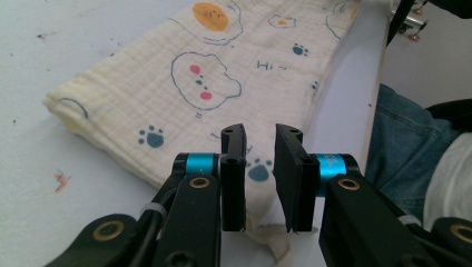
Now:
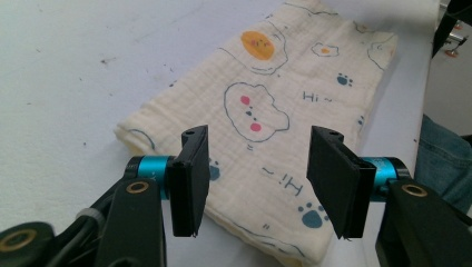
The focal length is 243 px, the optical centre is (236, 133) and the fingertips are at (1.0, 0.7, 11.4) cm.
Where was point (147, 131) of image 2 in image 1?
[80, 99]
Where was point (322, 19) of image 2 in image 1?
out of view
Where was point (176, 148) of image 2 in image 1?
[114, 116]
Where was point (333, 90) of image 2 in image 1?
[288, 59]
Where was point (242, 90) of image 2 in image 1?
[191, 60]
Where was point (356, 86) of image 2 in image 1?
[311, 55]
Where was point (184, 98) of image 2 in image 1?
[125, 67]
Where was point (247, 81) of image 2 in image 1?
[198, 51]
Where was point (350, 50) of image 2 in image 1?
[307, 21]
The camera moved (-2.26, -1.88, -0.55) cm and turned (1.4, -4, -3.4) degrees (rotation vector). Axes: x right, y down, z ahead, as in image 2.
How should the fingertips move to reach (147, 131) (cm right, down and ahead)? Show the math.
Same point in image 1: (80, 99)
Lens distortion: small
Without the rotation = (80, 99) rotated by (-1.4, 4, 3.4) degrees = (105, 98)
Shift in x = 105 - 147 = -42 px
Pixels from centre = 105 - 236 = -131 px
Depth = (focal length * move right - pixels from centre * move ahead) / shift = (243 * (-2.26) - (-131) * (-0.55)) / (-42) = (-549.18 - 72.05) / (-42) = -621.23 / (-42) = 14.8 cm
Right of the camera = (x - centre x) * depth / focal length = (147 - 236) * 14.8 / 243 = -5.4 cm
Down from the camera = (y - centre y) * depth / focal length = (131 - 133) * 14.8 / 243 = -0.1 cm
From the fingertips = (right, down, depth) - fingertips = (-5.4, -0.1, 14.8) - (1.0, 0.7, 11.4) = (-6.4, -0.8, 3.4) cm
Between the fingers? no
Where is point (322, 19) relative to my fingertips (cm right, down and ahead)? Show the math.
Same point in image 1: out of view, so can't triangulate
Depth: about 28.3 cm
Right of the camera = (x - centre x) * depth / focal length = (322 - 236) * 28.3 / 243 = 10.0 cm
Down from the camera = (y - centre y) * depth / focal length = (19 - 133) * 28.3 / 243 = -13.3 cm
From the fingertips = (right, down, depth) - fingertips = (10.0, -13.3, 28.3) - (1.0, 0.7, 11.4) = (9.0, -14.0, 16.9) cm
Between the fingers? no
